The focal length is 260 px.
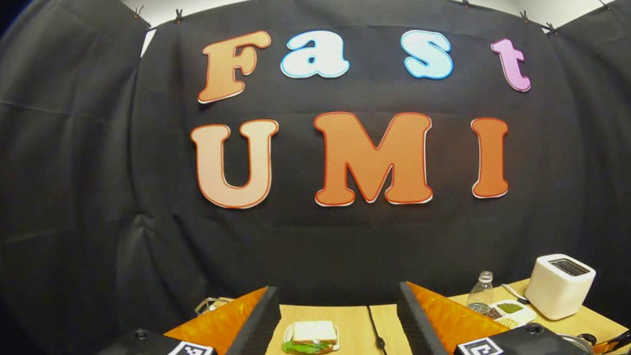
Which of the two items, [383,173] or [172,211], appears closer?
[383,173]

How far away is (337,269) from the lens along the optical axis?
31.36 inches

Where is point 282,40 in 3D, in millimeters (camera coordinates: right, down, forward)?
(-132, -584, 808)

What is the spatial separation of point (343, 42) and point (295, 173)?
56.1 cm

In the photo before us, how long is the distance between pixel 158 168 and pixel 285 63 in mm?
651

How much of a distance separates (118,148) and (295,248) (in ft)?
2.529

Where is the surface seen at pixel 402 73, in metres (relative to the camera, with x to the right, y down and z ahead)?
(0.293, -0.407, 0.754)

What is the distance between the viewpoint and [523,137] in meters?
0.713

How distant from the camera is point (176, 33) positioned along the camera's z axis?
0.854 meters

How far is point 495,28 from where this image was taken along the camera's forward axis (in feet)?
2.288

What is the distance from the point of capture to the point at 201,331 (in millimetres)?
86

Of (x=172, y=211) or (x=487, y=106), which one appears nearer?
(x=487, y=106)

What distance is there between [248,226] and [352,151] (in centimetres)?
44.7

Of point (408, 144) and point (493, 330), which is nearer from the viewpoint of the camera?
point (493, 330)

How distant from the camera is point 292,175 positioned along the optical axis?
79.8 cm

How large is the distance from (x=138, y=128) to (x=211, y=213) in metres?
0.490

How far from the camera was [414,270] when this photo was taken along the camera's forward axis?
2.534 ft

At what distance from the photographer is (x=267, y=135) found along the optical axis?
0.801 m

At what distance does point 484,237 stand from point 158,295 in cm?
128.5

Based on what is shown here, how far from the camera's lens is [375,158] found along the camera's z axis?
0.764 metres

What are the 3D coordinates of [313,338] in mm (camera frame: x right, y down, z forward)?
(-13, 438, 487)
